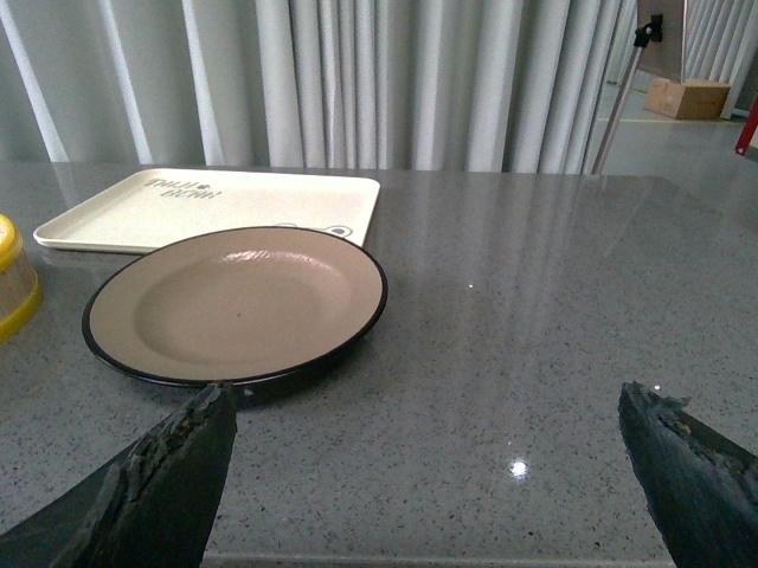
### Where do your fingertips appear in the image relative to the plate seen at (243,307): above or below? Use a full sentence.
The fingertips appear below the plate seen at (243,307) in the image.

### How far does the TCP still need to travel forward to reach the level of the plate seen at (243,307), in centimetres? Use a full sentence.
Counting only the direction the gripper points, the plate seen at (243,307) is ahead of the jaw tips by 26.3 cm.

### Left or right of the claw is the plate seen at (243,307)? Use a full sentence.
The plate seen at (243,307) lies to the gripper's left.

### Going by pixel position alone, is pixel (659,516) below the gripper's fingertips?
Yes.

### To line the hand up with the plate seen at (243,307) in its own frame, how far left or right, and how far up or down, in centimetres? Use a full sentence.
In the tool frame, pointing the fingers straight at the plate seen at (243,307) calls for a shift of 12.4 cm left and 14.3 cm down.

